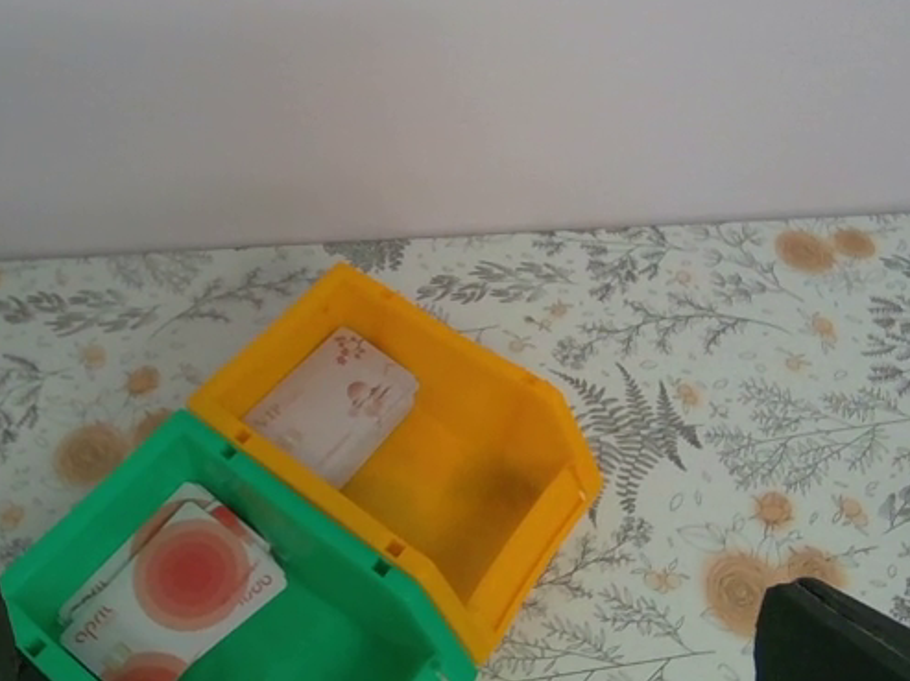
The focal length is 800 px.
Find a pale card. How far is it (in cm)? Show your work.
Pixel: (333, 403)
Edges: (296, 368), (381, 444)
Size in pixels = sqrt((381 - 296)^2 + (444 - 368)^2) = 114 px
Actual size: about 6.2 cm
Depth = focal length * actual size / size in pixels = 800 * 6.2 / 114 = 43.5 cm
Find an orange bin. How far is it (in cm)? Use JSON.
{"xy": [473, 482], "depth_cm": 44.9}
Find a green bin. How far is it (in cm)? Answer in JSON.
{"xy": [342, 676], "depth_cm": 38.8}
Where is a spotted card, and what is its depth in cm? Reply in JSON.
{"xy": [174, 584], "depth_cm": 37.1}
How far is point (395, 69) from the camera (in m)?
0.45
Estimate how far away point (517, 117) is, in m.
0.48
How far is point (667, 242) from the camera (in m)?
0.56
